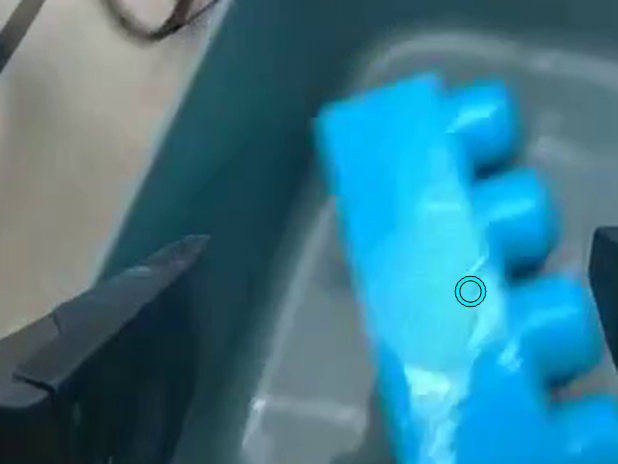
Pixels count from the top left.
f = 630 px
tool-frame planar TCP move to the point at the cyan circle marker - right: 2.1cm, down: 2.5cm
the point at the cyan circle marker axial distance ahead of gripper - 3.3cm
